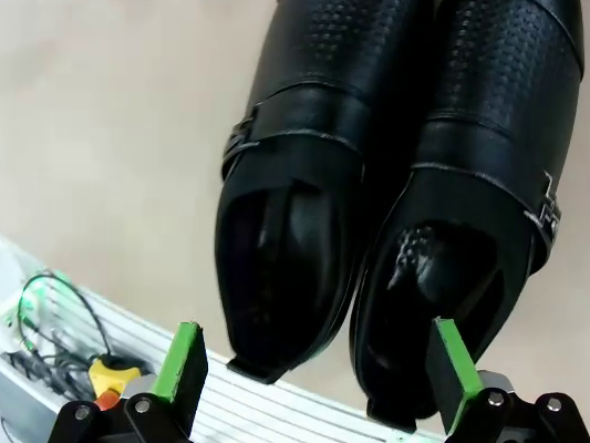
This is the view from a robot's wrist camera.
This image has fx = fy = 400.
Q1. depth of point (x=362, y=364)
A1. 15.5 cm

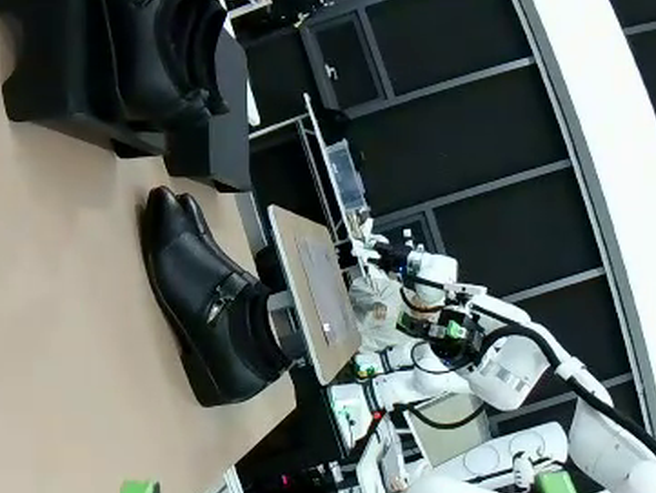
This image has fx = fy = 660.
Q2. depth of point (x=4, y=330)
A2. 43.9 cm

